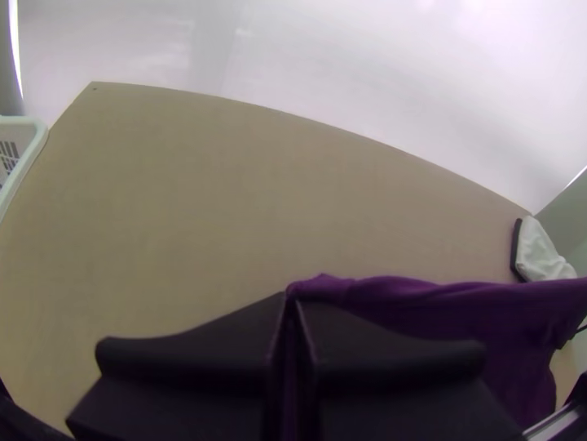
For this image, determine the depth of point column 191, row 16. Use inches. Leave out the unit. 15.6
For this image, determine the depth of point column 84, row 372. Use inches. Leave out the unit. 6.6
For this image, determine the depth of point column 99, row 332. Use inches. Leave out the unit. 7.7
